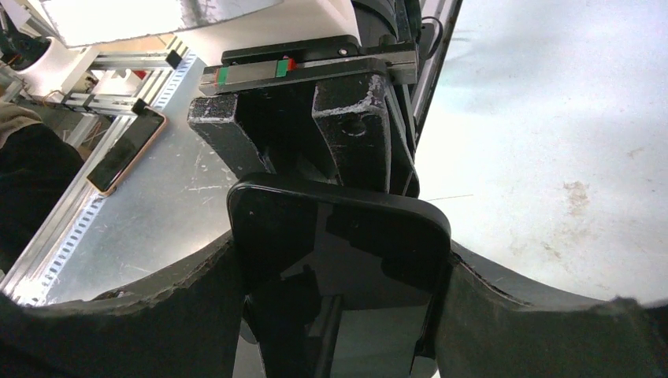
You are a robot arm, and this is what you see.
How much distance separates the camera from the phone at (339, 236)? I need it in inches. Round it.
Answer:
The phone at (339, 236) sits about 4 in away.
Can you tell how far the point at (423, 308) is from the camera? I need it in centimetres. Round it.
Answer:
About 12 cm.
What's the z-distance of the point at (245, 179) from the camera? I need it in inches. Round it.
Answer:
It's 4 in away.
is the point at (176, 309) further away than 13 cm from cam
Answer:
No
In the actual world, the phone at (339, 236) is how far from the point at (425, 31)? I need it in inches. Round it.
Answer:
approx 17 in
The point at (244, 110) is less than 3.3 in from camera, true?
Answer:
No
